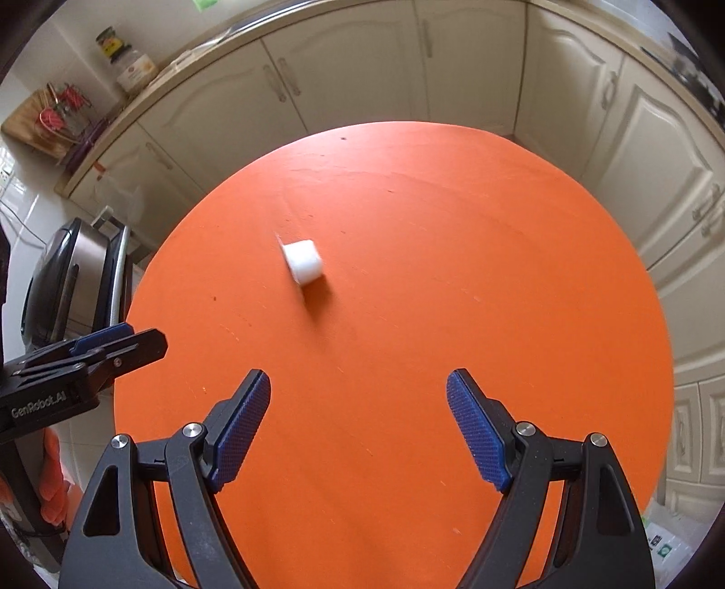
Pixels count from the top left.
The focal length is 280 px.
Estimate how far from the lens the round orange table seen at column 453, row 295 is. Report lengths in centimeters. 16.3 cm
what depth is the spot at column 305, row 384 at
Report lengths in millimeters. 168 mm
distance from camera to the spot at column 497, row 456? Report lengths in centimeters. 6.4 cm
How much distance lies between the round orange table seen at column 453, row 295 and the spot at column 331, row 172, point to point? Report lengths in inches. 5.8 in
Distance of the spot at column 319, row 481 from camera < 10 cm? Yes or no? no
